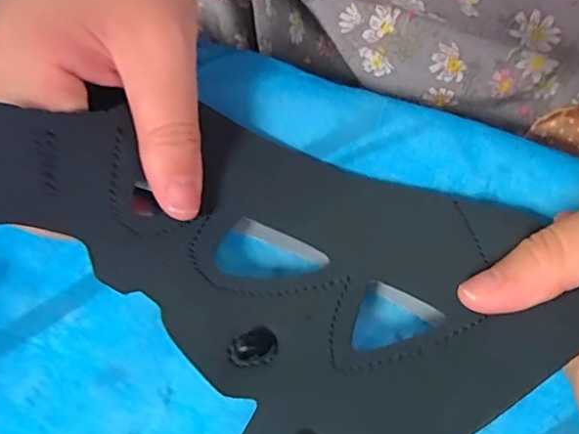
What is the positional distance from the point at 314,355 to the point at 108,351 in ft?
0.263

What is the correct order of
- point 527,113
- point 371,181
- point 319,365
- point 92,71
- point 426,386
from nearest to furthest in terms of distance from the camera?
point 426,386 < point 319,365 < point 92,71 < point 371,181 < point 527,113

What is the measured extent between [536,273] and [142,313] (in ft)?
0.455

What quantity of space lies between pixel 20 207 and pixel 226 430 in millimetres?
96

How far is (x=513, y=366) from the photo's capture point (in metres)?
0.141

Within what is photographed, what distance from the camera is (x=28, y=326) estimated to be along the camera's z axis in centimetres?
21.5

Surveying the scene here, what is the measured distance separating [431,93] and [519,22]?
0.066 meters

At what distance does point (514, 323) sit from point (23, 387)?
0.564 feet

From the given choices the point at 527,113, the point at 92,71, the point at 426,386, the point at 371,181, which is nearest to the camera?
the point at 426,386

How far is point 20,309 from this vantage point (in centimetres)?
21.7

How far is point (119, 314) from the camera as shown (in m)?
0.210

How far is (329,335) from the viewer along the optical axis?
178 millimetres

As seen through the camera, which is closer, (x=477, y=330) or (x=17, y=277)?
(x=477, y=330)

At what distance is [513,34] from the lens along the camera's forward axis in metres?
0.219

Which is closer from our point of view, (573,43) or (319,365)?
(319,365)

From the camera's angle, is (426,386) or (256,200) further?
(256,200)

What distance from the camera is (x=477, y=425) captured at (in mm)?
132

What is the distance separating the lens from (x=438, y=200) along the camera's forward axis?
204 mm

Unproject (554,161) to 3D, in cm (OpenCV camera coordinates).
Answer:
(10.6, -2.2, 20.8)

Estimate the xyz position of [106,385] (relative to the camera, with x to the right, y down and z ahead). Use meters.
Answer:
(-0.064, 0.061, 0.203)

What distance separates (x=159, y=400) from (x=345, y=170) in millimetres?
111

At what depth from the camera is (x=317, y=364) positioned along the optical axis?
174mm

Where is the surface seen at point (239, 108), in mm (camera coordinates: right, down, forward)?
(-19, -44, 233)
